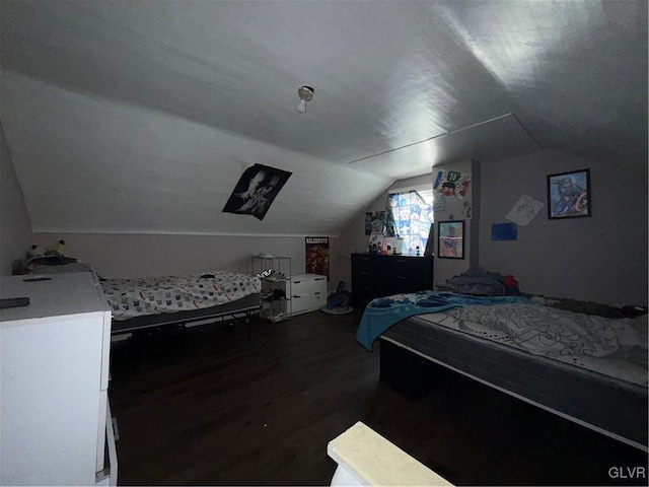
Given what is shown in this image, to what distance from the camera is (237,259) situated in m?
4.20

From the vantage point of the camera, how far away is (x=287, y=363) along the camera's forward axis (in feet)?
8.52

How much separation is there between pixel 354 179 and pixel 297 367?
2.80 m

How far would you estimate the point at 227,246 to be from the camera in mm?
4090

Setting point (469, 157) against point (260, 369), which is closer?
point (260, 369)

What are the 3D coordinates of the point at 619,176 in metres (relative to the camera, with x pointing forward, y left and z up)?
(2.47, -2.83, 0.65)

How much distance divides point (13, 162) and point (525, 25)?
360cm

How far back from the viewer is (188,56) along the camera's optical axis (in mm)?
1481

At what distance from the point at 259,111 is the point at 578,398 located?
8.80ft

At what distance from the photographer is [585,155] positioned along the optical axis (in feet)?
8.54

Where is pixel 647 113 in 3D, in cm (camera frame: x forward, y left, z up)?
(125, -157, 63)

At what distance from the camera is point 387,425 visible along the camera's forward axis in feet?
5.72

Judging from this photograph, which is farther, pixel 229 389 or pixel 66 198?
pixel 66 198

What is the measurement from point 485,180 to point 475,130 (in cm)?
127

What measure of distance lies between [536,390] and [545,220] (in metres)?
2.38

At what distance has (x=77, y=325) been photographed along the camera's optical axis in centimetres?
74

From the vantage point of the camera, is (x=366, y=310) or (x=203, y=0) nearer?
(x=203, y=0)

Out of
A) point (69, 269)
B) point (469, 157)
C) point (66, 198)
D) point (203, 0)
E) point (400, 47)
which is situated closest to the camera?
point (203, 0)

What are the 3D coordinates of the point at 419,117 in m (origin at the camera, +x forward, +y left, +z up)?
(2.19, -0.81, 1.07)

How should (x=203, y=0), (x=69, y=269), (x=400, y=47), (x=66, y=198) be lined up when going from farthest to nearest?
(x=66, y=198)
(x=69, y=269)
(x=400, y=47)
(x=203, y=0)

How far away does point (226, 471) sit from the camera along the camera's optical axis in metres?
1.38

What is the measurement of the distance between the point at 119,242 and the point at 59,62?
2.18 metres

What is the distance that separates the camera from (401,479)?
0.43 meters
